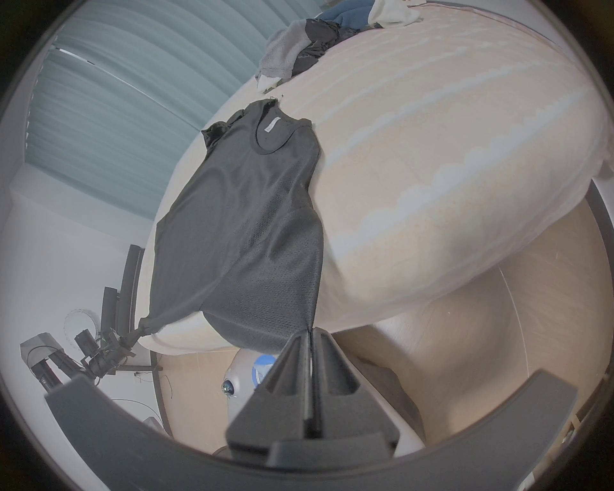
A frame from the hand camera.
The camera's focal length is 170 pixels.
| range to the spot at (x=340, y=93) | 16.7 cm |
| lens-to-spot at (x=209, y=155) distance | 37.5 cm |
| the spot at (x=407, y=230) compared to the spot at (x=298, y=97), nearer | the spot at (x=407, y=230) |
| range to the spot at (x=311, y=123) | 17.3 cm |
